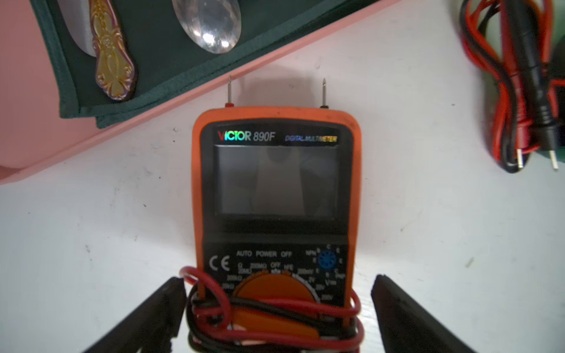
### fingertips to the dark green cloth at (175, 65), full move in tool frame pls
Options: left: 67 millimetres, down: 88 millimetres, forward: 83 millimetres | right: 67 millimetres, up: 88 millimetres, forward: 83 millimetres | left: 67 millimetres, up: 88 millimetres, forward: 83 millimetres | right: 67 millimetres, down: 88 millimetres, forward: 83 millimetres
left: 67 millimetres, up: 88 millimetres, forward: 83 millimetres

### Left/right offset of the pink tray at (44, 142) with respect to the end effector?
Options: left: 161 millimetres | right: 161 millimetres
left: 161 millimetres

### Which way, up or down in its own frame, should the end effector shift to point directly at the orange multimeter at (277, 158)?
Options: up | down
up

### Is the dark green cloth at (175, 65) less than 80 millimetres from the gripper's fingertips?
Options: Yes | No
No

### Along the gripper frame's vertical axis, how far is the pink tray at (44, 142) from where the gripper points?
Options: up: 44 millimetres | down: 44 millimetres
up: 44 millimetres

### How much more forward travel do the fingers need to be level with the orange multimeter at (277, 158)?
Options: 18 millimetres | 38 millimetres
18 millimetres

